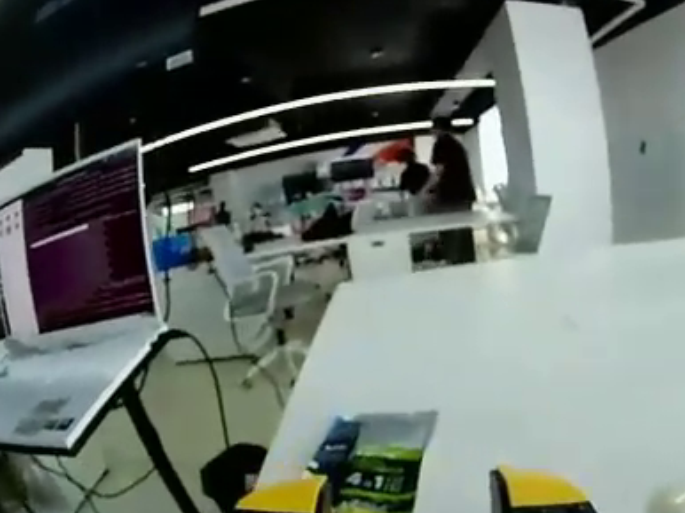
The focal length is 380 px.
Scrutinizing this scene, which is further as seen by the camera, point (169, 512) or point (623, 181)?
point (623, 181)

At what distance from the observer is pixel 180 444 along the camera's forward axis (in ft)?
5.466

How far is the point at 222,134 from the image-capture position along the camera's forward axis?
4656mm

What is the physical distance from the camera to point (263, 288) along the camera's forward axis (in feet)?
7.474

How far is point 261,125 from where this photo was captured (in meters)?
4.723

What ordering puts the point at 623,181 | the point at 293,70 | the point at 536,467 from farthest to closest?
the point at 293,70 → the point at 623,181 → the point at 536,467

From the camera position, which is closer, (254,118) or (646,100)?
(646,100)

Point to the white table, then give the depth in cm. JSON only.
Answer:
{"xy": [604, 338], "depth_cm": 44.6}

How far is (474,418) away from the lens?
1.153 feet

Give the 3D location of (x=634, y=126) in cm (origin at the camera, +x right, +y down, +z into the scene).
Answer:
(257.2, -131.4, 254.8)

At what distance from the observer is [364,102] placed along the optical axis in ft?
15.592

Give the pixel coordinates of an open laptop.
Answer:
(68, 276)

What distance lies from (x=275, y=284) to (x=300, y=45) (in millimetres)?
2712

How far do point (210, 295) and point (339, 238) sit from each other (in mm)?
989

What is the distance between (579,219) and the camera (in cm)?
251.2

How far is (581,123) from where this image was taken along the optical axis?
95.53 inches

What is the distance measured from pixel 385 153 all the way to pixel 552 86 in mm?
2560

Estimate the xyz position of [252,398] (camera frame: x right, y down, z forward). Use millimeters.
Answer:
(-551, 806, 2061)

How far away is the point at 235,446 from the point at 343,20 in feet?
11.726
